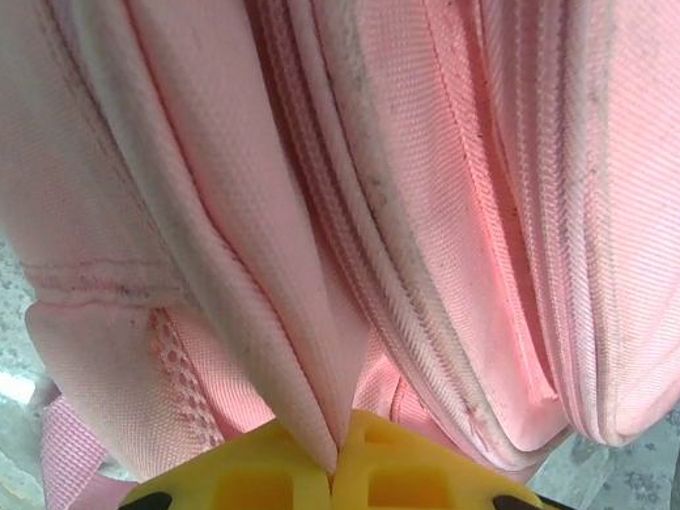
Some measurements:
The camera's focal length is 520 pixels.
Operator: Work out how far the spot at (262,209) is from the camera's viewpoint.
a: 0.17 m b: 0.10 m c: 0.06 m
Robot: c
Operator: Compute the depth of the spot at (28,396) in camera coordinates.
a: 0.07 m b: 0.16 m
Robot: b
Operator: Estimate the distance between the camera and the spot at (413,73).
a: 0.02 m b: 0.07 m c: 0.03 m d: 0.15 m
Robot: b
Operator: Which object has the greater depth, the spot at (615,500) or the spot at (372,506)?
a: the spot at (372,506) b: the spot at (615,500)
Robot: b
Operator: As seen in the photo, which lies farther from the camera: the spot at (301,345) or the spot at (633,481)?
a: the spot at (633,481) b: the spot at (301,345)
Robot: a
